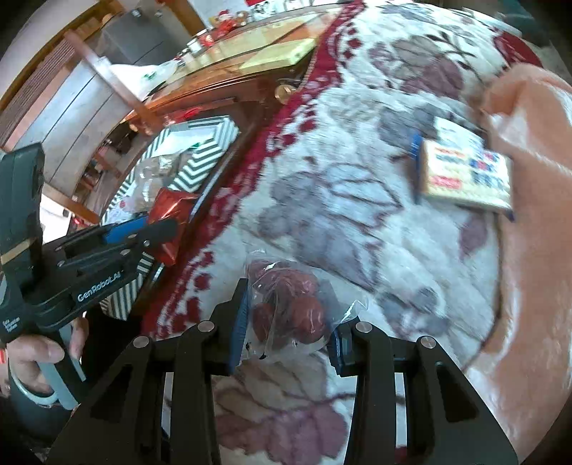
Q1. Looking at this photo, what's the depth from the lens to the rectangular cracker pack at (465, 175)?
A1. Approximately 14.6 centimeters.

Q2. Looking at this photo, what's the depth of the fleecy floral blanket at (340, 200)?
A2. Approximately 20.4 centimeters.

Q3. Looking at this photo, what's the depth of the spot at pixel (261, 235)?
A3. Approximately 21.5 centimeters.

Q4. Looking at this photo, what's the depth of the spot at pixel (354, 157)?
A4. Approximately 22.1 centimeters.

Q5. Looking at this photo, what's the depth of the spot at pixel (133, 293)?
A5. Approximately 23.6 centimeters.

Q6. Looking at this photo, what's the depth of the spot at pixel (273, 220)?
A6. Approximately 21.1 centimeters.

